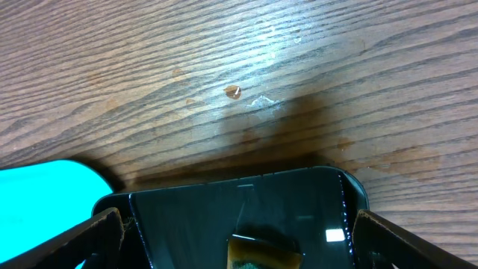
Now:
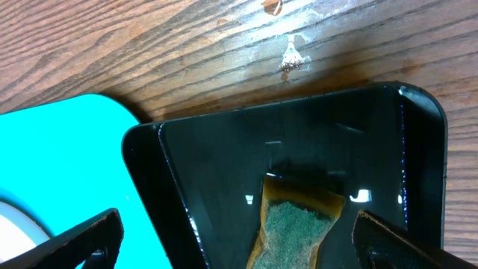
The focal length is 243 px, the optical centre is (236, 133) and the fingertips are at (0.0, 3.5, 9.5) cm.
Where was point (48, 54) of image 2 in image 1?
[22, 119]
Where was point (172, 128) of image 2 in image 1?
[143, 196]
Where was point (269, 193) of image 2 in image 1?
[234, 255]
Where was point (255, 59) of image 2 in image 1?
[219, 133]
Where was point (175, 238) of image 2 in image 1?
out of view
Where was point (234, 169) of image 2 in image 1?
[201, 230]
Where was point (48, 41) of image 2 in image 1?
[24, 108]
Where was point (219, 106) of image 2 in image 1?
[187, 173]
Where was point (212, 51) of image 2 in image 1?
[182, 125]
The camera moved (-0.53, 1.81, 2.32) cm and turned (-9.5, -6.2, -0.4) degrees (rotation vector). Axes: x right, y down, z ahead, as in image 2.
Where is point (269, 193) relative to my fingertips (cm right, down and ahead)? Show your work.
Match in image 1: (234, 255)
Lens distortion: small
With the camera's turn undone = (234, 255) rotated by (9.5, 6.2, 0.4) degrees = (259, 209)
Disparity in y = 209 − 193 = 16 px
Pixels from centre = 209 − 133 = 76 px
Depth = (focal length × move down − pixels from centre × move ahead) ÷ disparity = (243 × 1.81 − 76 × 2.32) ÷ 16 = (439.83 − 176.32) ÷ 16 = 263.51 ÷ 16 = 16.5 cm
Right of the camera = (x − centre x) × depth ÷ focal length = (269 − 236) × 16.5 ÷ 243 = 2.2 cm
Down from the camera = (y − centre y) × depth ÷ focal length = (193 − 133) × 16.5 ÷ 243 = 4.1 cm
Offset = (right, down, depth) − fingertips = (2.2, 4.1, 16.5) − (0.0, 3.5, 9.5) = (2.2, 0.6, 7.0) cm
Would closing now pinch that exact spot? no
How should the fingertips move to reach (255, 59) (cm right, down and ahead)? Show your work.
Match in image 1: (219, 133)
Lens distortion: small
With the camera's turn undone = (219, 133) rotated by (9.5, 6.2, 0.4) degrees = (245, 92)
Disparity in y = 92 − 59 = 33 px
Pixels from centre = 92 − 133 = -41 px
Depth = (focal length × move down − pixels from centre × move ahead) ÷ disparity = (243 × 1.81 − (-41) × 2.32) ÷ 33 = (439.83 − (-95.12)) ÷ 33 = 534.95 ÷ 33 = 16.2 cm
Right of the camera = (x − centre x) × depth ÷ focal length = (255 − 236) × 16.2 ÷ 243 = 1.3 cm
Down from the camera = (y − centre y) × depth ÷ focal length = (59 − 133) × 16.2 ÷ 243 = -4.9 cm
Offset = (right, down, depth) − fingertips = (1.3, -4.9, 16.2) − (0.0, 3.5, 9.5) = (1.3, -8.4, 6.7) cm
Would closing now pinch that exact spot? no
